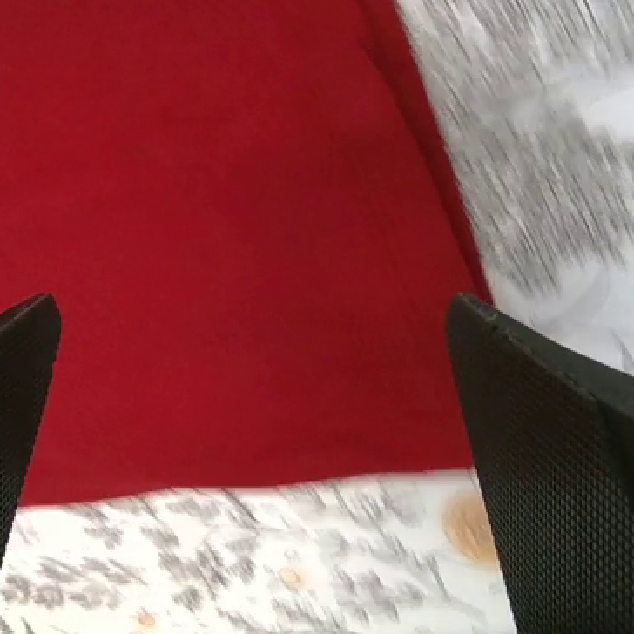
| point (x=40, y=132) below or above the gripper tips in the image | above |
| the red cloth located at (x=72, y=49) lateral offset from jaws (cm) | left 6.0 |
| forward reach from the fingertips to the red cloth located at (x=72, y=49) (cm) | 10.8 |
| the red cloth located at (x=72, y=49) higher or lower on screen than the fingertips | higher |
